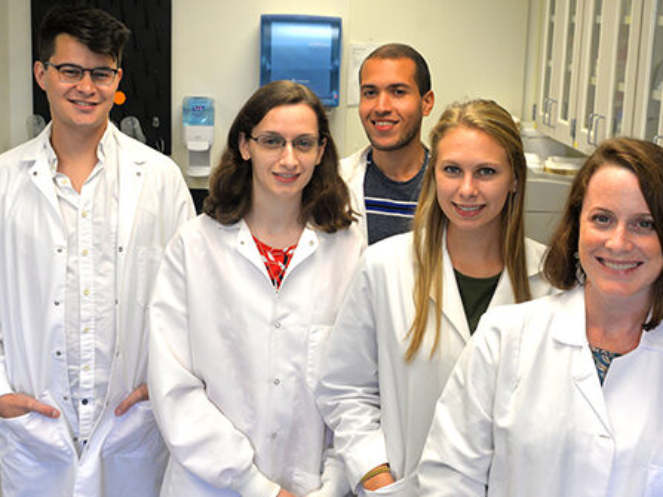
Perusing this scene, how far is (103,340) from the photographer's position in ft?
6.97

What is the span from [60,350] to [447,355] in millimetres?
925

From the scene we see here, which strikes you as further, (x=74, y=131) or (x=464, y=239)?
(x=74, y=131)

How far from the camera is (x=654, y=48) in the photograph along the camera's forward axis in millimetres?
2420

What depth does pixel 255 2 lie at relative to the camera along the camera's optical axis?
4.03 meters

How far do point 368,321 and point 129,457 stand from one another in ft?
2.56

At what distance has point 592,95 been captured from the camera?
301 cm

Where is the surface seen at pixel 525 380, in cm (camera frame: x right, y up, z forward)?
(29, -20, 140)

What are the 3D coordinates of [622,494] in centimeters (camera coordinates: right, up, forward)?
(42, -36, 134)

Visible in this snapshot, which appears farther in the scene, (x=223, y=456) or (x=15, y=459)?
(x=15, y=459)

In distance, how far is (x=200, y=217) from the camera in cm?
190

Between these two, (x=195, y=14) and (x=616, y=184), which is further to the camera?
(x=195, y=14)

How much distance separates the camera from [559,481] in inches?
53.8

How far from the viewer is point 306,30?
396cm

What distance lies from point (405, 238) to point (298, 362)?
330 mm

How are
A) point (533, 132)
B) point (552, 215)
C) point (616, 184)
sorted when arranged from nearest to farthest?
point (616, 184) < point (552, 215) < point (533, 132)

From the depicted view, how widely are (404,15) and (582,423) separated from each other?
2.95 meters

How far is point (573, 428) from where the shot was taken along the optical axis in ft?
4.45

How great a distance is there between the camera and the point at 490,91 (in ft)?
13.5

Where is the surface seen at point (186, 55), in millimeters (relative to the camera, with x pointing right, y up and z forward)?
(-624, 829, 4042)

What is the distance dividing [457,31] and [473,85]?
0.24m

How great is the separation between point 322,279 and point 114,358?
56cm

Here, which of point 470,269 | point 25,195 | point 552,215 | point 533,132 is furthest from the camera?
point 533,132
